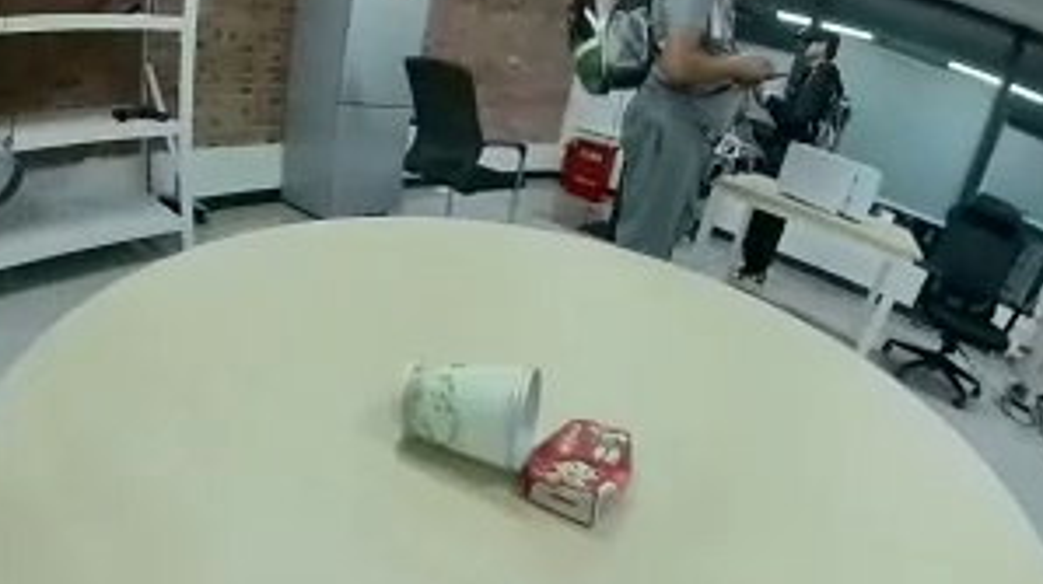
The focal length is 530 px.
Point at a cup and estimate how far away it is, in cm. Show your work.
Location: (474, 403)
Endpoints: (470, 365), (470, 459)
Size in pixels = 459 − 365 = 94 px
Physical size ≈ 6.4 cm
Depth = focal length × physical size / size in pixels = 530 × 6.4 / 94 = 36.1 cm
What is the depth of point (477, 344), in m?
0.528
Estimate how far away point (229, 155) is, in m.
2.580
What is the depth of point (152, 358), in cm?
37.5
